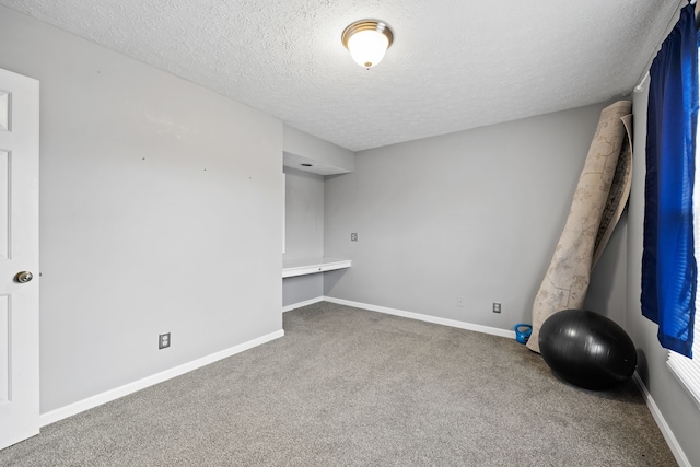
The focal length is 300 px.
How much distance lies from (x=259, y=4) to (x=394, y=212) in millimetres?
3002

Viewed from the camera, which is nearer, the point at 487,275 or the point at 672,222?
the point at 672,222

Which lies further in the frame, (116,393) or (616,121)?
(616,121)

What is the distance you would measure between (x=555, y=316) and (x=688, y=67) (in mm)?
1828

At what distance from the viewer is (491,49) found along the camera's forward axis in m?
2.02

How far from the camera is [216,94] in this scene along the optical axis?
2.70 metres

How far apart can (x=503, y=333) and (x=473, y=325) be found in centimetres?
34

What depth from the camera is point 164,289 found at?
239 cm

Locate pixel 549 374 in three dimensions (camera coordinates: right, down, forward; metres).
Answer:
(1.66, 1.18, 2.48)

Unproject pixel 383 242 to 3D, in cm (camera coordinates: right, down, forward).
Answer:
(49, 13, 435)

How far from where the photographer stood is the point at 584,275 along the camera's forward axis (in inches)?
107

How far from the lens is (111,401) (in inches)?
81.7

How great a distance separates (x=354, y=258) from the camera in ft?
15.2

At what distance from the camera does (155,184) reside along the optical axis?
233 centimetres

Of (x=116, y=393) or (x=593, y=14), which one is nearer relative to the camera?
(x=593, y=14)

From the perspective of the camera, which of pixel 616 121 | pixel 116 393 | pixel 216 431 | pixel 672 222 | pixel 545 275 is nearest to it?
pixel 672 222

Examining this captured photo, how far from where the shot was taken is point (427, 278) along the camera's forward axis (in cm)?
396

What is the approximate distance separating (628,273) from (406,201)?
2391 millimetres

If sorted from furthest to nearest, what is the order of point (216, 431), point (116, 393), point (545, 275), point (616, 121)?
point (545, 275)
point (616, 121)
point (116, 393)
point (216, 431)

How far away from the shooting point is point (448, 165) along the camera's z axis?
148 inches

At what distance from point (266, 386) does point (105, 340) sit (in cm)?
117

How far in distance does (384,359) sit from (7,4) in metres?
3.53

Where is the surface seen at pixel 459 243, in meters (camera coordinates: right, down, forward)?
(1.37, 0.12, 3.71)
